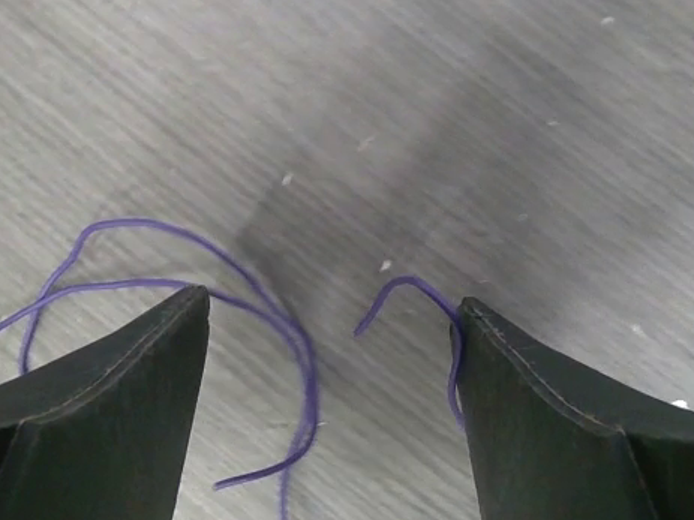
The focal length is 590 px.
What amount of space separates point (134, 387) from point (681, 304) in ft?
0.409

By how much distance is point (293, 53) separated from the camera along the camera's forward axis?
0.147 metres

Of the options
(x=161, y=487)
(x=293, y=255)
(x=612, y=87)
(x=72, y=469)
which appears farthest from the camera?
(x=293, y=255)

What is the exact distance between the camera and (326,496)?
0.171 meters

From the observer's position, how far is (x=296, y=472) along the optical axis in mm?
171

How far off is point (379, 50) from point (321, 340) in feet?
0.255

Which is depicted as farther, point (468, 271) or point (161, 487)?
point (468, 271)

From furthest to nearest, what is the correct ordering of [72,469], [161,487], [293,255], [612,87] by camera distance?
[293,255]
[612,87]
[161,487]
[72,469]

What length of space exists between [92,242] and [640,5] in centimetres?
15.5

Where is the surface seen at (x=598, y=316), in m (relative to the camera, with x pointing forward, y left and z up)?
(0.146, -0.062, -0.014)

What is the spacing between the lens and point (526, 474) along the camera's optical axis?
9.2 centimetres

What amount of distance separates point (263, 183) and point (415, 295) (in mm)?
50

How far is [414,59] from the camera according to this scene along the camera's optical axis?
0.465 ft

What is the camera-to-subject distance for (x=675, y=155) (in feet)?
0.444

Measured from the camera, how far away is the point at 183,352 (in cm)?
12.6

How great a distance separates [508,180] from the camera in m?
0.144

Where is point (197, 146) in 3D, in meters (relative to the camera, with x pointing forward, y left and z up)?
(0.157, 0.040, 0.031)

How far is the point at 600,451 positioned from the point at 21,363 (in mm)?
174

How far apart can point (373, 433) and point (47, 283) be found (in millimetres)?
106

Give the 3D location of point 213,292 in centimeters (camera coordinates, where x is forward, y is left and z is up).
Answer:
(16.5, 3.7, -0.9)

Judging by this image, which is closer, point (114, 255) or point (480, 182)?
point (480, 182)

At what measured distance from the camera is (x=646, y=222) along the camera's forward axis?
0.459 ft
